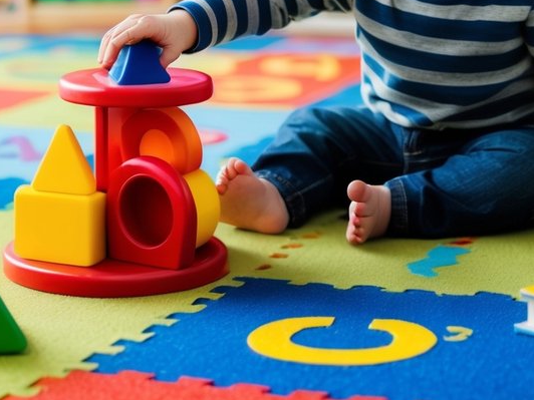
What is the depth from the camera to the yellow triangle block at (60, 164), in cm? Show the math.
Edge pixels: (63, 124), (63, 194)
Actual size parallel to the image plane ≈ 6.0 cm
Apparent size = 194 − 124 = 70 px
Focal length ≈ 1380 px
Distance from the camera = focal length × actual size / apparent size = 1380 × 6.0 / 70 = 118.3 cm
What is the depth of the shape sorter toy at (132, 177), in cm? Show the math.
Edge pixels: (129, 45), (127, 297)
Actual size parallel to the image plane ≈ 21.9 cm
Apparent size = √((129 − 127)² + (297 − 45)²) = 252 px
Distance from the camera = focal length × actual size / apparent size = 1380 × 21.9 / 252 = 119.9 cm
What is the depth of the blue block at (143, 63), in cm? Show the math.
Edge pixels: (108, 74), (169, 75)
Actual size parallel to the image plane ≈ 5.4 cm
Apparent size = √((169 − 108)² + (75 − 74)²) = 61 px
Distance from the camera = focal length × actual size / apparent size = 1380 × 5.4 / 61 = 122.2 cm
